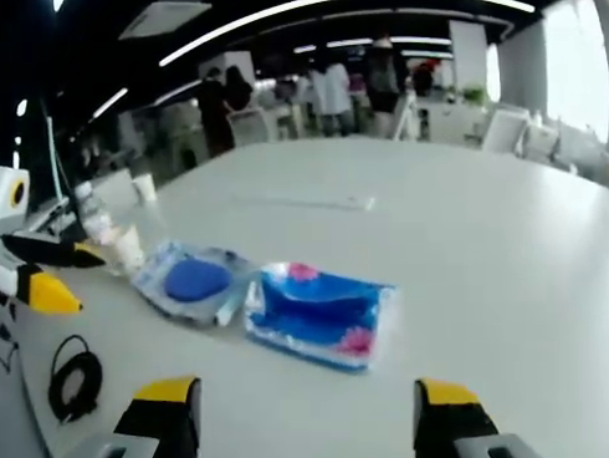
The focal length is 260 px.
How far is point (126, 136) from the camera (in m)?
3.581
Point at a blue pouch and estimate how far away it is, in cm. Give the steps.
Position in the image: (311, 314)
Opposite edges: (247, 298), (378, 330)
Size in the image = sqrt((378 - 247)**2 + (330 - 298)**2) = 135 px
True size ~ 13.2 cm
Depth = focal length * true size / size in the image = 260 * 13.2 / 135 = 25.4 cm
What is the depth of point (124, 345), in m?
0.264
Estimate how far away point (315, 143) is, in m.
0.924
